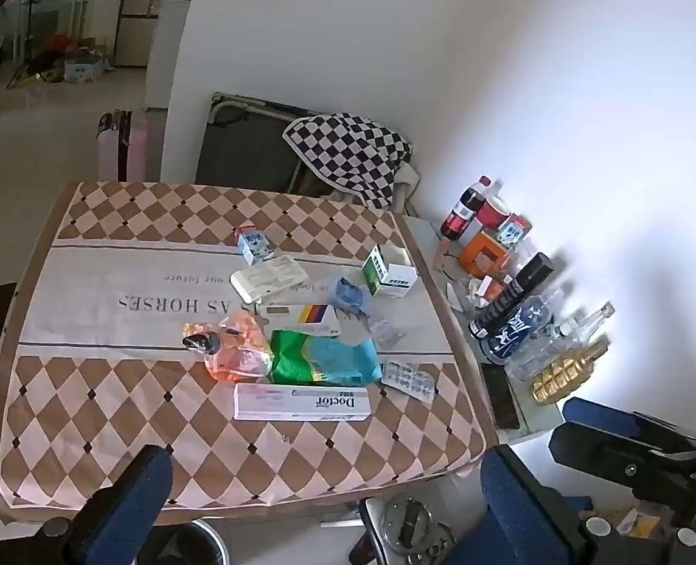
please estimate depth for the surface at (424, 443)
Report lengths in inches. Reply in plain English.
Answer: Somewhere near 23.6 inches.
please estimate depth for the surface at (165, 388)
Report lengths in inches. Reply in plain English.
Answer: Somewhere near 19.0 inches.
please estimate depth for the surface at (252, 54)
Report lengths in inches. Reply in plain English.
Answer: Somewhere near 47.0 inches.
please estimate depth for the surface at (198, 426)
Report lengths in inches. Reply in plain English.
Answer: Somewhere near 18.4 inches.
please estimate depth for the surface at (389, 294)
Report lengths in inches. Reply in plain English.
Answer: Somewhere near 32.0 inches.
